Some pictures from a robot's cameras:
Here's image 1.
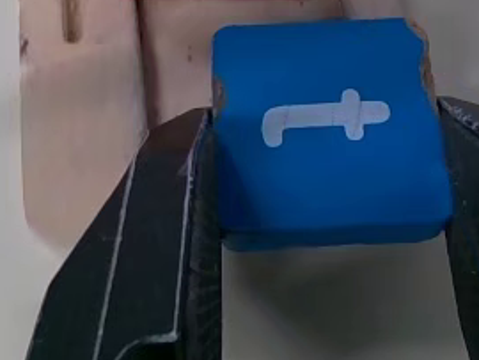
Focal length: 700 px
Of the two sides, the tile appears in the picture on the right.
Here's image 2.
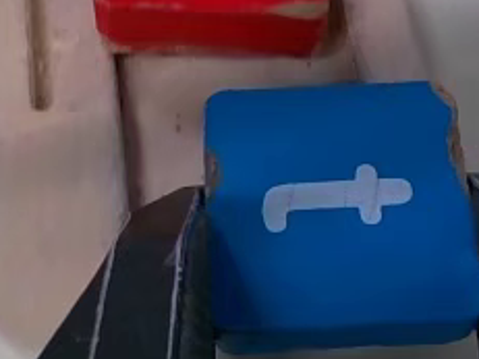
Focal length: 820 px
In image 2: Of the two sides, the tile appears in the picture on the right.
